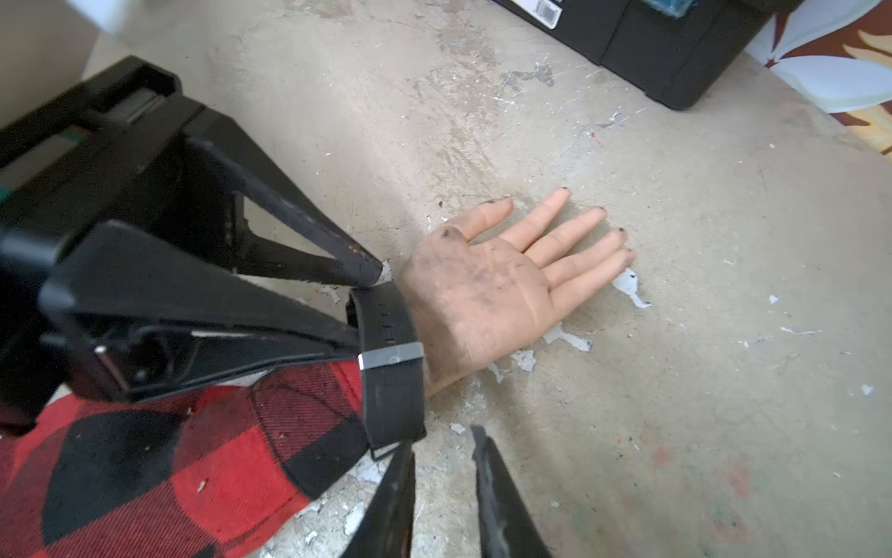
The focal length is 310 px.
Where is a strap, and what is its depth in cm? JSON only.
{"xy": [391, 359], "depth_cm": 10.7}
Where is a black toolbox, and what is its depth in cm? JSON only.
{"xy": [670, 55], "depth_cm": 28.2}
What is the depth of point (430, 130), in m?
0.285
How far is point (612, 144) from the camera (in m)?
0.291
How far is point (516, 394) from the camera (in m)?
0.198
